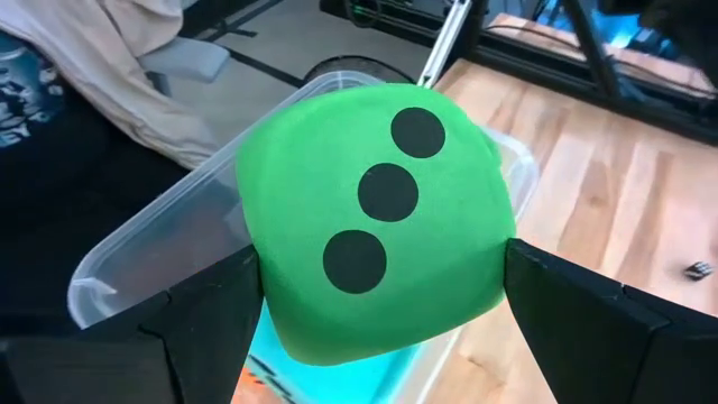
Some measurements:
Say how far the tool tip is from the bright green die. 13 millimeters
